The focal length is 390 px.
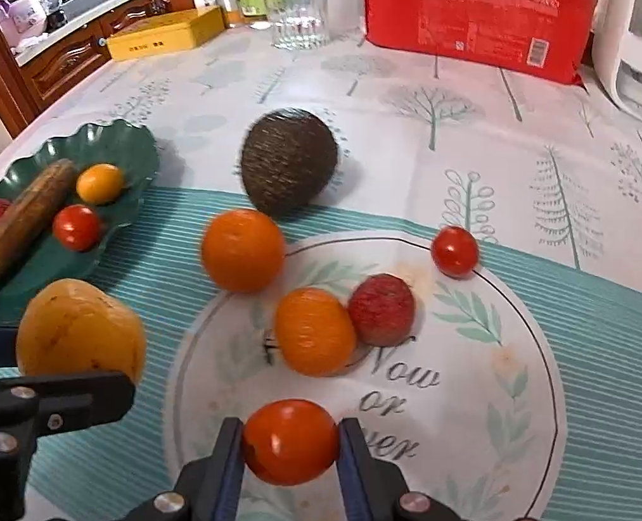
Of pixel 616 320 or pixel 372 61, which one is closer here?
pixel 616 320

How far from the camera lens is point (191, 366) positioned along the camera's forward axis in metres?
0.186

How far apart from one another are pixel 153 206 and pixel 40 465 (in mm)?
196

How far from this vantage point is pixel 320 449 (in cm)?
9.9

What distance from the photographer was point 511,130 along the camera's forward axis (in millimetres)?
317

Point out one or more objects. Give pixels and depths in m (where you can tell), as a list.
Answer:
- glass [298, 16]
- cherry tomato [455, 251]: 0.200 m
- yellow box [168, 35]: 0.497 m
- orange-red tomato [289, 440]: 0.097 m
- red lychee [381, 307]: 0.174 m
- red package [479, 13]

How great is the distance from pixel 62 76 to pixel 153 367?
1490 mm

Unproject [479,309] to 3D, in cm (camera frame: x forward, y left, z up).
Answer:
(20.0, -8.7, -2.4)

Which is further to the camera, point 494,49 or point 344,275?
point 494,49

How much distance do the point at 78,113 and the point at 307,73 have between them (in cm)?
30.2

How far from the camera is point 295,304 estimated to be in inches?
6.63

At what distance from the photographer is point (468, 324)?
7.66 inches

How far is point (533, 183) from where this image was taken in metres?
0.268

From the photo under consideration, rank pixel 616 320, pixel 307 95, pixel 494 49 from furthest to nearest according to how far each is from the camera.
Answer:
pixel 494 49 → pixel 307 95 → pixel 616 320

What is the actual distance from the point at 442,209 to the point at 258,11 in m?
0.488

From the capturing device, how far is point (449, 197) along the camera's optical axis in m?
0.257

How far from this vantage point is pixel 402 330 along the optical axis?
0.175 meters

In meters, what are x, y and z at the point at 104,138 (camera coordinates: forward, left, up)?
(0.316, 0.200, 0.125)
